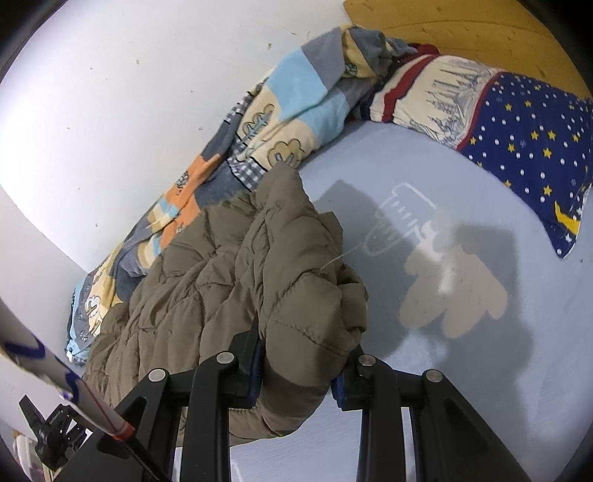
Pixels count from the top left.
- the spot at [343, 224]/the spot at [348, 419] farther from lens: The spot at [343, 224].
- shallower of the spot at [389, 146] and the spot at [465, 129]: The spot at [465, 129].
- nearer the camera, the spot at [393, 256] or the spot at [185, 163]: The spot at [393, 256].
